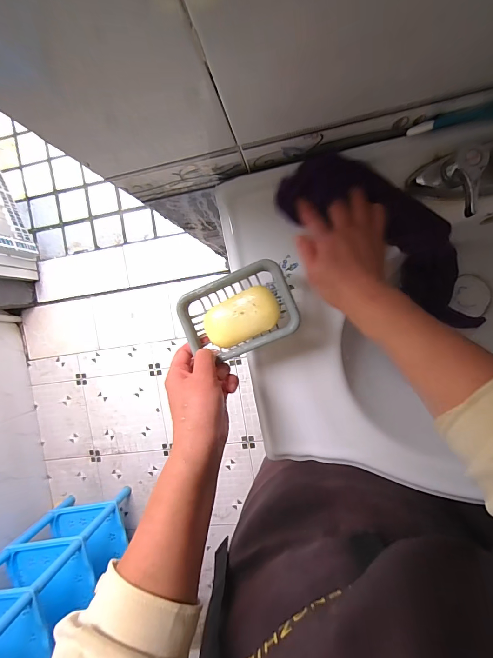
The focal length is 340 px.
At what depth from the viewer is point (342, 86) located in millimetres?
407

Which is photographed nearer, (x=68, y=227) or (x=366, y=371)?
(x=366, y=371)

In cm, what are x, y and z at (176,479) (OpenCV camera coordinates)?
(-5.9, 12.6, 28.6)

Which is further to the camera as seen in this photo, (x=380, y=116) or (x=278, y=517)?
(x=278, y=517)

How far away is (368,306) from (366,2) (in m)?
0.332

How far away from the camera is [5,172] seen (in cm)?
117.6

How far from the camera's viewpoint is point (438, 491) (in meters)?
0.362

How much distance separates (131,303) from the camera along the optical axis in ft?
4.064

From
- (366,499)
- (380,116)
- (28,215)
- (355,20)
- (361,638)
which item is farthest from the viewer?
(28,215)

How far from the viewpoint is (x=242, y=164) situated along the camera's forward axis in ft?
1.248

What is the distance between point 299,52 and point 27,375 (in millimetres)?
1352

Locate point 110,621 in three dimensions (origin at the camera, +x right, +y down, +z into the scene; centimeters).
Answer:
(-10.0, 21.5, 25.1)

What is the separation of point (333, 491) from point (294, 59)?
0.573m

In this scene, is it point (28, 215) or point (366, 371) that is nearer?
point (366, 371)

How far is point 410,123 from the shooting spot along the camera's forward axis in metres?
0.344

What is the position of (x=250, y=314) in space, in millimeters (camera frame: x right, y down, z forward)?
(4, -15, 341)

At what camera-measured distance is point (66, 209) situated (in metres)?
1.247

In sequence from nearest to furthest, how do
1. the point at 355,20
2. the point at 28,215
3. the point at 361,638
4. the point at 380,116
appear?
the point at 361,638 < the point at 380,116 < the point at 355,20 < the point at 28,215

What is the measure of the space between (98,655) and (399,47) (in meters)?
0.607

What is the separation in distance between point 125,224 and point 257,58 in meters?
0.911

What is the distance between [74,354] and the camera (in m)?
1.290

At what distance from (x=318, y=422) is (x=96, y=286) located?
108.3 cm

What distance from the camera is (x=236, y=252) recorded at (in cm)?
40.8
